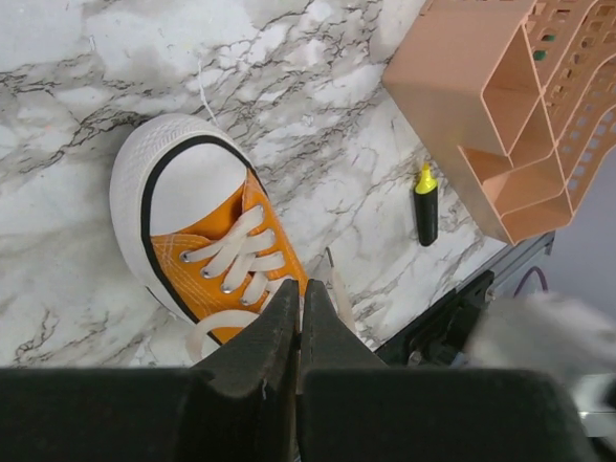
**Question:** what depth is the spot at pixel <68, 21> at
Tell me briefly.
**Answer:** The spot at pixel <68, 21> is at a depth of 0.209 m.

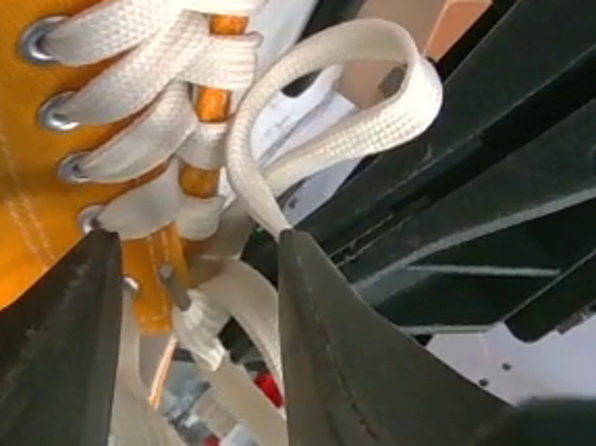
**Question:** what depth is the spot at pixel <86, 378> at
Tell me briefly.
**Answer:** The spot at pixel <86, 378> is at a depth of 0.105 m.

